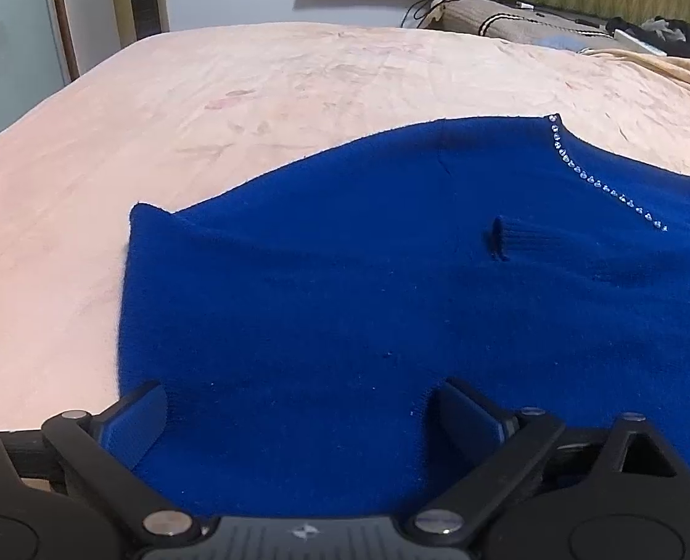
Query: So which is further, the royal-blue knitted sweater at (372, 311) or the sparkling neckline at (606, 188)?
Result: The sparkling neckline is the farther one.
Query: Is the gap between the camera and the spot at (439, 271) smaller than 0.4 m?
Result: yes
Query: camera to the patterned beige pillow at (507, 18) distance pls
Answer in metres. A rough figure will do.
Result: 0.92 m from the camera.
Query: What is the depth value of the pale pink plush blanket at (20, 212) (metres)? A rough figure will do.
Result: Around 0.23 m.
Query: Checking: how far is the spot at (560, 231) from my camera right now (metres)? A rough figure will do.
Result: Estimated at 0.21 m.
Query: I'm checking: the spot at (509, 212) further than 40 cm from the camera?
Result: no
